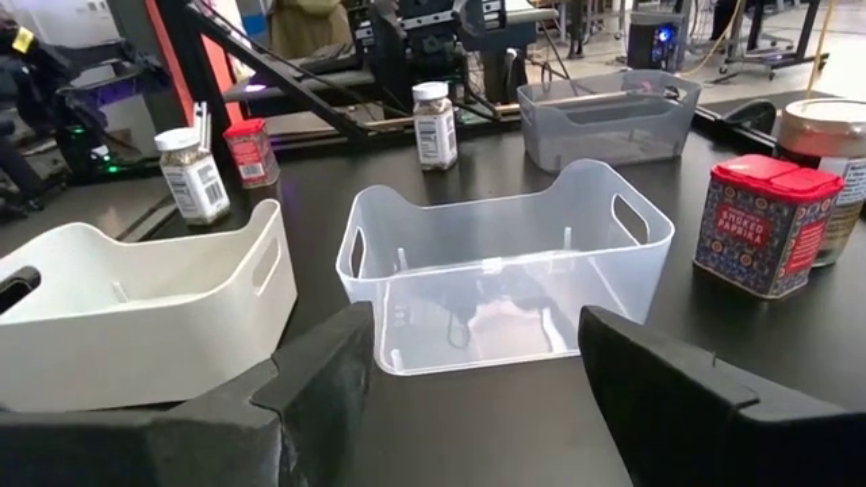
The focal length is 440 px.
### In gripper-forward terms, how far away is the red spice box seen at [771, 196] from the tips? Report lengths in millimetres. No need to be exact.
175

### Where is the red spice box seen at [771, 196] left-right relative to the gripper fingers, and how far? Report lengths in millimetres. No need to be exact. Positive means right.
204

